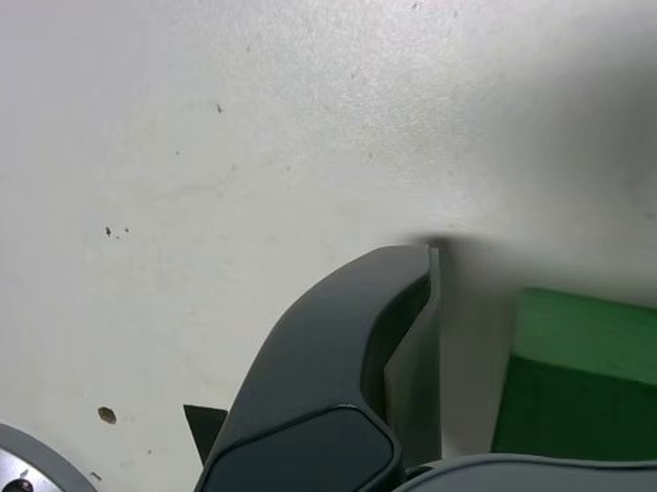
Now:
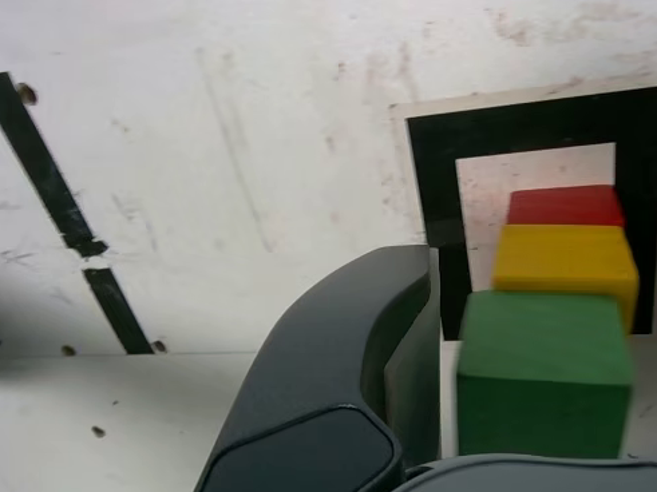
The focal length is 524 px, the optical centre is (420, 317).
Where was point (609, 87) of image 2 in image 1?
out of view
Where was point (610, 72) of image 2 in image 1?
out of view
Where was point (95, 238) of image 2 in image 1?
out of view
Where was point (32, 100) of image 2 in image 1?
hidden
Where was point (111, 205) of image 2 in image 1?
out of view
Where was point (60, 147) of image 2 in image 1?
hidden
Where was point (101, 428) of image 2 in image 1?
out of view
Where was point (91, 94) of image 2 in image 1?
hidden
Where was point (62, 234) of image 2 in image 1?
out of view
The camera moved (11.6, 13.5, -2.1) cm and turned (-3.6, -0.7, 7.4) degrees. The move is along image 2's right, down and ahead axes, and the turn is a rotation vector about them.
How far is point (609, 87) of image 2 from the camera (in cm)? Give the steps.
Match in image 1: out of view, so can't triangulate
Depth ≈ 18.9 cm
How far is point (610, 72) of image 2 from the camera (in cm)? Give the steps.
Match in image 1: out of view, so can't triangulate
Depth ≈ 18.6 cm
